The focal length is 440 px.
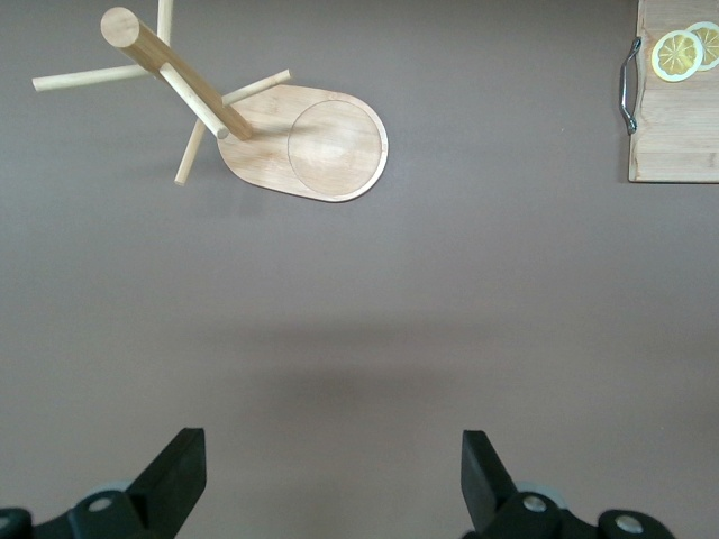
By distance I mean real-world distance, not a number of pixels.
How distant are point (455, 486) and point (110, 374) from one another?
1.652 feet

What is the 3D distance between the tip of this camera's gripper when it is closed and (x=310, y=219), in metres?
0.435

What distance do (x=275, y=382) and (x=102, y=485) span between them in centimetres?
29.0

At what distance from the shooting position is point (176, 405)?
597 millimetres

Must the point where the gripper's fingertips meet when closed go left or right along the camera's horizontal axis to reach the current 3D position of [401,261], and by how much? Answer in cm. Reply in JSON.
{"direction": "right", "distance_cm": 6.2}

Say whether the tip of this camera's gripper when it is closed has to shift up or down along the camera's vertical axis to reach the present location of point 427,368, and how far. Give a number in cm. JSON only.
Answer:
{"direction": "down", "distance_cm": 6.7}

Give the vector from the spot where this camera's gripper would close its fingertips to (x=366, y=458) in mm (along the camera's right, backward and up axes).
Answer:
(16, -441, -195)

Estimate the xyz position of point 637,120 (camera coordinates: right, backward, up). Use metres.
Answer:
(0.350, -0.550, 0.196)

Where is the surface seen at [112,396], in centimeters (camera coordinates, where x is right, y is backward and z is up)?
(-34.5, -59.5, -16.9)

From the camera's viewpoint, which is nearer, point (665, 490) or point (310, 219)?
point (310, 219)

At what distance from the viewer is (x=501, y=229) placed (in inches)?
22.63

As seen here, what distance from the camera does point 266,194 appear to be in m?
0.570

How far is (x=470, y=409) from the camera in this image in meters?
0.599

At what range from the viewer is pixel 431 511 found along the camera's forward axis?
2.013 ft

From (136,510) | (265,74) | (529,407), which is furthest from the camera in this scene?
(529,407)

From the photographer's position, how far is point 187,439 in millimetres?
138

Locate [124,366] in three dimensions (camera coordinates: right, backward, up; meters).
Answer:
(-0.327, -0.591, -0.126)

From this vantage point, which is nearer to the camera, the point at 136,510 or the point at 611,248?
the point at 136,510

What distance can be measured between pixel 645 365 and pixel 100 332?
0.746m

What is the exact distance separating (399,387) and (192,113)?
1.488 feet

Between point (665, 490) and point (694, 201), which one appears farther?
point (665, 490)

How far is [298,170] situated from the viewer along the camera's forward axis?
558mm

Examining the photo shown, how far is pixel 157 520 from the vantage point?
11.7 cm

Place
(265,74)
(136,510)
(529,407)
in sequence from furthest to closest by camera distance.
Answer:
(529,407) → (265,74) → (136,510)

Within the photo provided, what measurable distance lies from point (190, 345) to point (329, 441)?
23.3 centimetres

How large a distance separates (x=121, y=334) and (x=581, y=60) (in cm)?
70.5

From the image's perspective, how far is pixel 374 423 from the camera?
601 mm
